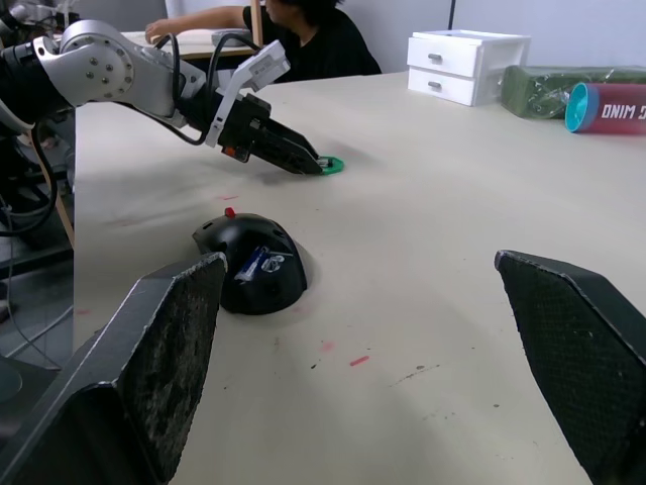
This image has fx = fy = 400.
The real-world distance between the point at (x=56, y=46) and the battery at (x=253, y=265) is approximately 10 inches.
The real-world distance between the point at (x=453, y=52) and the point at (x=447, y=406) is approximately 27 inches.
The real-world distance between the point at (x=493, y=450) and the point at (x=232, y=187) is approximately 12 inches.
From the viewpoint of this photo, the battery at (x=253, y=265) is 10 inches away.
The distance between the lens and the point at (x=453, y=52) is 28 inches.
Looking at the point at (x=232, y=187) and the point at (x=447, y=406), what sits nearer the lens is the point at (x=447, y=406).
From the look of it, the point at (x=462, y=314) is 9 inches from the camera.
Along the camera's viewing axis, the point at (x=56, y=46) is 13 inches out.
